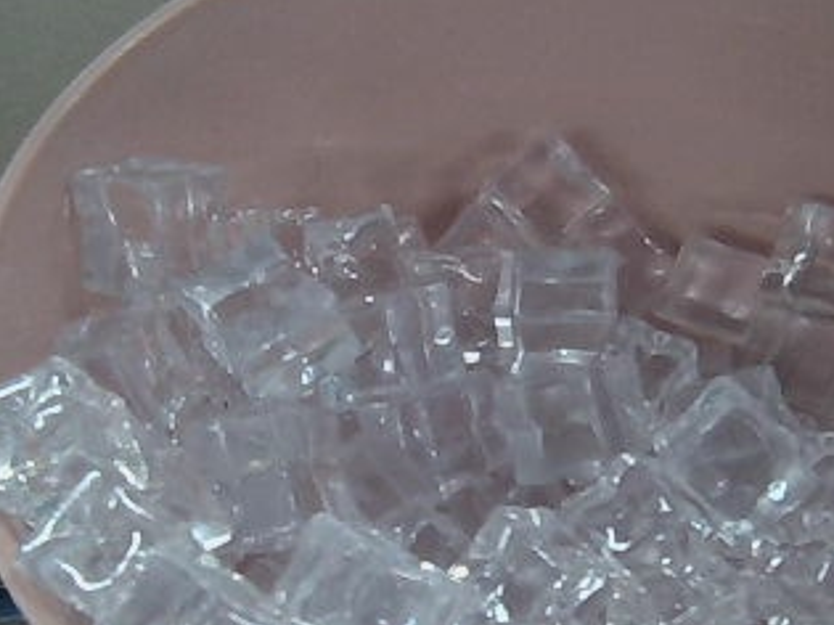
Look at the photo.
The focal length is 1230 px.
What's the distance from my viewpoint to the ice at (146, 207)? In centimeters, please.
About 23.5 centimeters.
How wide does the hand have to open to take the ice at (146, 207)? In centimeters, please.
I'd estimate 2.4 centimeters.
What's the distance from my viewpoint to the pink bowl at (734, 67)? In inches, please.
It's about 10.3 inches away.
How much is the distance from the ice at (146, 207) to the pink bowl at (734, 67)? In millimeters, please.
Just about 126 millimeters.
